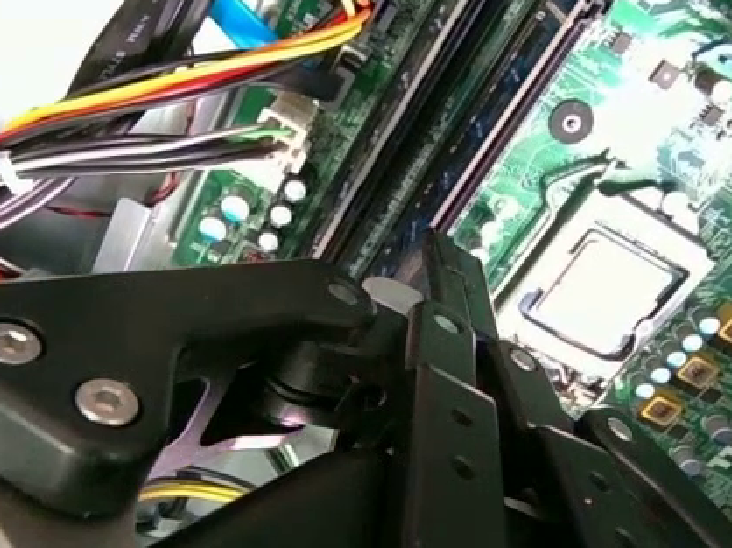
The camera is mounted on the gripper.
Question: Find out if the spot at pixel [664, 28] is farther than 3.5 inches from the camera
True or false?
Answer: true

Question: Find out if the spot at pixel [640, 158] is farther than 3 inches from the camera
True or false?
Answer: true

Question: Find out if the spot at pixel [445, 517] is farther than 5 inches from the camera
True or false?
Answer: false

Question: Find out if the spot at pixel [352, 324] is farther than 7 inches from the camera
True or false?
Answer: false

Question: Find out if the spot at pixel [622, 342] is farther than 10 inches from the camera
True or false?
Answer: false

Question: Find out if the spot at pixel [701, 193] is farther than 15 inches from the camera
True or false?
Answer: false

